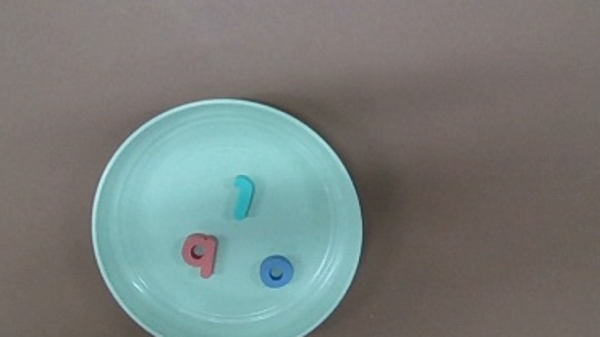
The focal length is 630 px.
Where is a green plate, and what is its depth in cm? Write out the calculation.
Location: (169, 188)
Edges: (92, 227), (361, 227)
Size in pixels = 361 - 92 = 269 px
True size ≈ 19.7 cm
Distance = focal length × true size / size in pixels = 630 × 19.7 / 269 = 46.1 cm
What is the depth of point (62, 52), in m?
0.462
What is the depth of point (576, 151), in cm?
47.3
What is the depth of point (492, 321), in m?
0.496
